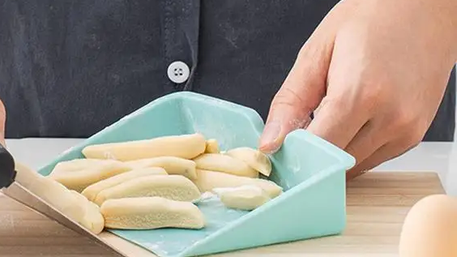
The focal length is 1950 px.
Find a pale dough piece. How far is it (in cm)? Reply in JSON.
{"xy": [148, 148], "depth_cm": 117.0}
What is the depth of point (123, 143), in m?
1.177
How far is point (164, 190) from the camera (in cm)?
111.4
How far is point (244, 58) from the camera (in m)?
1.360
